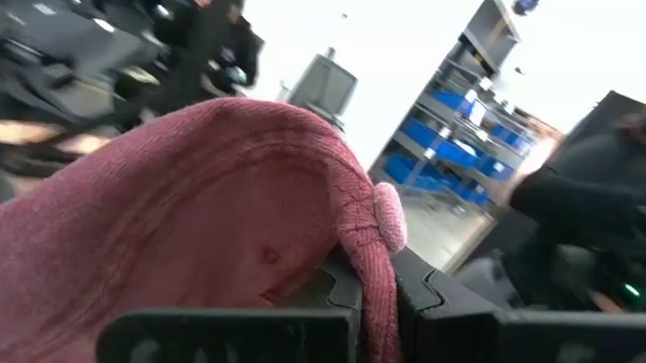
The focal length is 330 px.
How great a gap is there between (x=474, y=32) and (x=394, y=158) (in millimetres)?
1610

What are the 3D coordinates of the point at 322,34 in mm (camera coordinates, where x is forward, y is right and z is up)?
(2865, -30, 1321)

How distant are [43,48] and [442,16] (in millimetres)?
3170

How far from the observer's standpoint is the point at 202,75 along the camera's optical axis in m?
0.586

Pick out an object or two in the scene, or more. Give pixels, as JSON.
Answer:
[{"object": "small top button", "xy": [388, 213]}, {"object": "hat", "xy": [192, 212]}]

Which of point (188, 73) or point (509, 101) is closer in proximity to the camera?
point (188, 73)

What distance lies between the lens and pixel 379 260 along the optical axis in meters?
0.076

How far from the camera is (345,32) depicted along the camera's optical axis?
2.880 m

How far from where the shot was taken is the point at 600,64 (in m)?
3.425

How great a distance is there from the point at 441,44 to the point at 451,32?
0.445 ft

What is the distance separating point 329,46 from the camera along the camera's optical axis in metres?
2.914

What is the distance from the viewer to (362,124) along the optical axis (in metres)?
3.220

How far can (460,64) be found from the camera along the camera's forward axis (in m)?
3.648

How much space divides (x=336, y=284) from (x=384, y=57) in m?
3.208

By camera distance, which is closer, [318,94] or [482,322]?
[482,322]

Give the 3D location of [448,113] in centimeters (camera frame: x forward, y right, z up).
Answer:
(359.3, 135.4, 78.6)

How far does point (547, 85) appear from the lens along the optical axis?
363.5 centimetres

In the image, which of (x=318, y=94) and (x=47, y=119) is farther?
(x=318, y=94)
